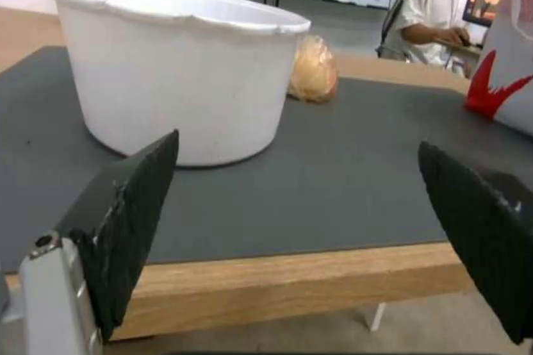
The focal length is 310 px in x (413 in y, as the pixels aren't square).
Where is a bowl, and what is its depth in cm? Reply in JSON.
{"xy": [178, 73], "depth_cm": 24.0}
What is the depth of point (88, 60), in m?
0.244
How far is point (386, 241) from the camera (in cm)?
25.5
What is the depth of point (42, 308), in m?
0.064
